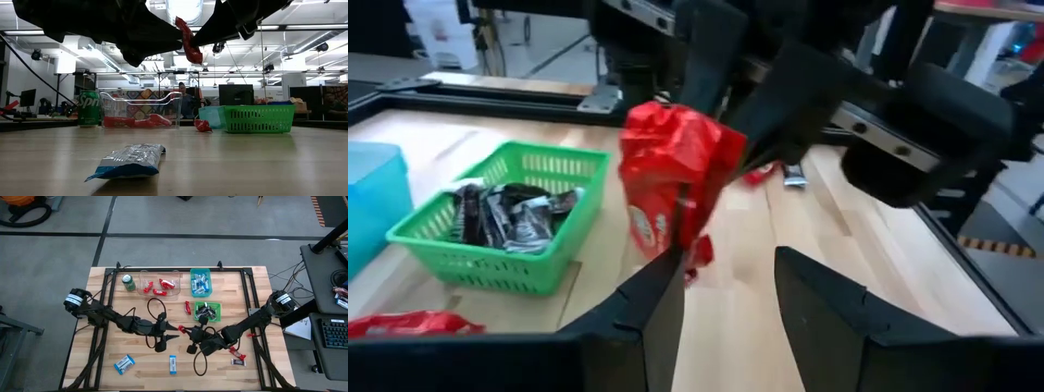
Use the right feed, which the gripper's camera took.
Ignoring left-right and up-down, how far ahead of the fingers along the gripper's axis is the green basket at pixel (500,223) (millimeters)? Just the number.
151
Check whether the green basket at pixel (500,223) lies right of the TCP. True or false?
False
